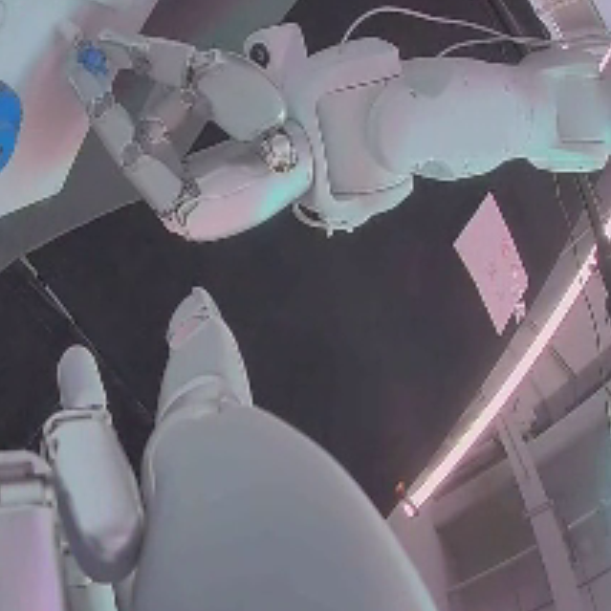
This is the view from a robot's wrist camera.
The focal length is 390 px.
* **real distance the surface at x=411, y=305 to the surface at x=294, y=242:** 38 cm
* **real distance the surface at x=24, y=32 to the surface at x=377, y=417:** 110 cm
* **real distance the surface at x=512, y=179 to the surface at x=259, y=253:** 89 cm
